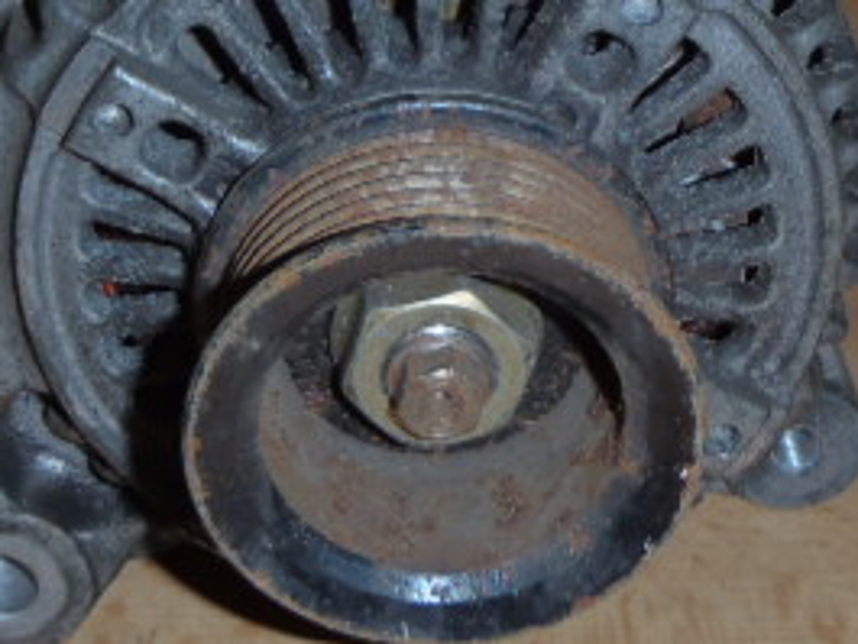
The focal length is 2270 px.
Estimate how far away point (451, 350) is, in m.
0.285
